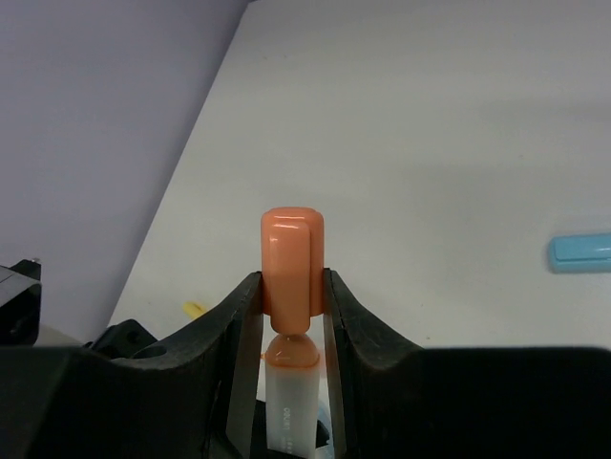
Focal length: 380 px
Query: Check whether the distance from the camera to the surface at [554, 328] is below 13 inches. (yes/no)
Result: Yes.
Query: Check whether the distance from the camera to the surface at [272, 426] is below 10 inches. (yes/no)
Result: Yes.
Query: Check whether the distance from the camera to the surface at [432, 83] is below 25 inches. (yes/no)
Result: Yes.
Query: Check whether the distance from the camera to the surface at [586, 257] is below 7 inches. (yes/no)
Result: No.
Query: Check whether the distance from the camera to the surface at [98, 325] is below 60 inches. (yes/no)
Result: Yes.
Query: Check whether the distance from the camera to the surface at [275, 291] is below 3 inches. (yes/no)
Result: No.
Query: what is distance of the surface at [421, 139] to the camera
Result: 15 inches.
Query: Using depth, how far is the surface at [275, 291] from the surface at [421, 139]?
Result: 11 inches.
